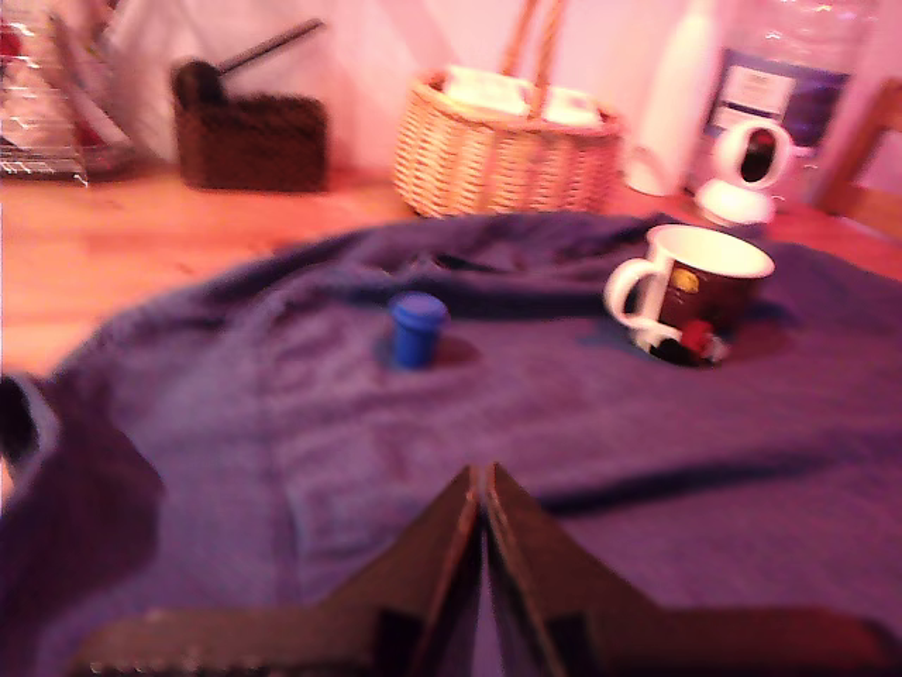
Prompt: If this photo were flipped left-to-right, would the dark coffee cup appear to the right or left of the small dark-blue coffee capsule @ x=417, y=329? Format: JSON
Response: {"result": "left"}

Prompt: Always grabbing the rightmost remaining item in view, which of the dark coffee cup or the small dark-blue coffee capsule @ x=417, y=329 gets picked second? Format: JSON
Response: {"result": "the small dark-blue coffee capsule"}

